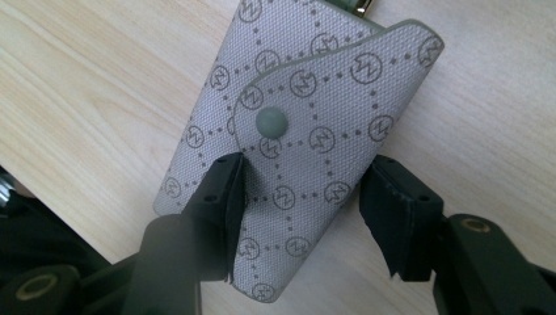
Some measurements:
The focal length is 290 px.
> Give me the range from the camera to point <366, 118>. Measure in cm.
I'd estimate 7.2 centimeters.
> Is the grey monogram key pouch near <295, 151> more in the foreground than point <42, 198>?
yes
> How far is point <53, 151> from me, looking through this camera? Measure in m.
Maybe 0.153 meters.
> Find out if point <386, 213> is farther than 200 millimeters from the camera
no
